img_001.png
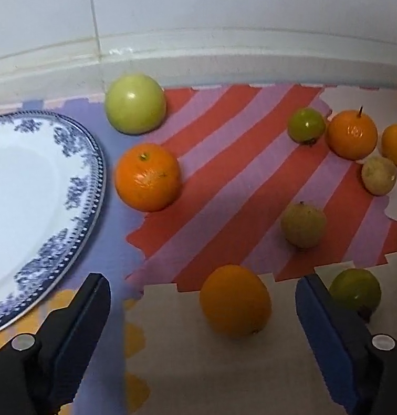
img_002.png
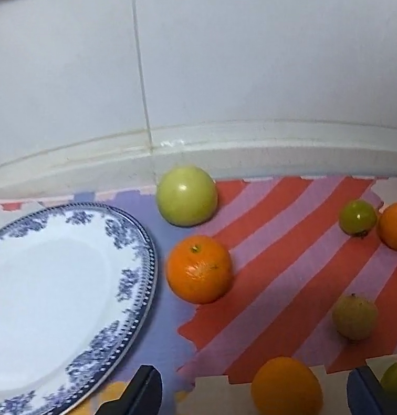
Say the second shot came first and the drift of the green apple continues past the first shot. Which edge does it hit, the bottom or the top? the top
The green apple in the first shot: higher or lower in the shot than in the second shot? higher
